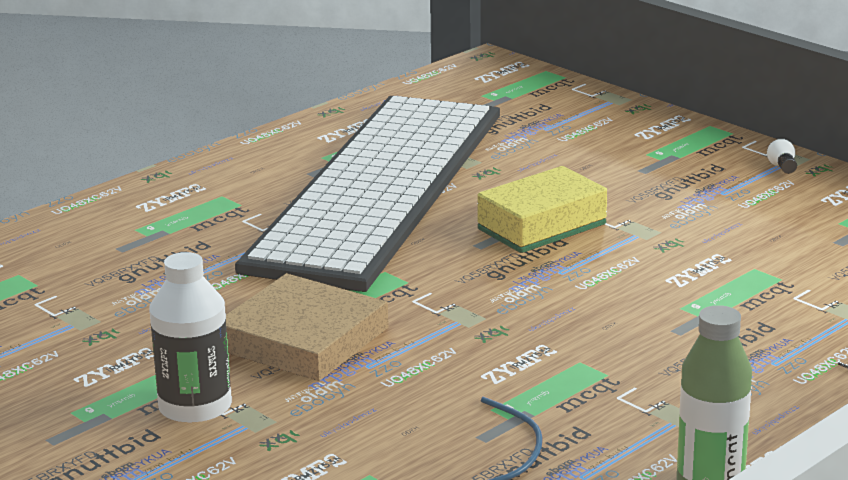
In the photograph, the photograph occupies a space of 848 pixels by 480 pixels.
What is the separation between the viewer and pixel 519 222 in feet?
5.837

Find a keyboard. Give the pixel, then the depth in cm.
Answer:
(370,194), 187.8 cm

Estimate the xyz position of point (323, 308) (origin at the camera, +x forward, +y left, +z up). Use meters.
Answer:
(1.643, 0.087, -0.059)

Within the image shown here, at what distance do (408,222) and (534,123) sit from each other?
12.12 inches

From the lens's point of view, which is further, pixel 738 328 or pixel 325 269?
pixel 325 269

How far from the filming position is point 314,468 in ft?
4.808

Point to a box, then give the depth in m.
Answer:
(304, 326), 1.615 m

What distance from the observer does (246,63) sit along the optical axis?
4.678 m

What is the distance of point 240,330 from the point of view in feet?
5.285

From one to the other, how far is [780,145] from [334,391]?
62.2 centimetres

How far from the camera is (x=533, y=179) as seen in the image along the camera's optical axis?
185.1cm

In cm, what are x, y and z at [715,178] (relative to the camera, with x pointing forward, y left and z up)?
(193.9, -29.9, 6.3)

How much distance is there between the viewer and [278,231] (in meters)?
1.807

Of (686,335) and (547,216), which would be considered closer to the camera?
(686,335)

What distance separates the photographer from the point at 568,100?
2137 millimetres

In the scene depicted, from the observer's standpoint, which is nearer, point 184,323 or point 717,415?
point 717,415

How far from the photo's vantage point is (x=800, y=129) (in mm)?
2001

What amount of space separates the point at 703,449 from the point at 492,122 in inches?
29.14

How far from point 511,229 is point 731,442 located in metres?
0.454
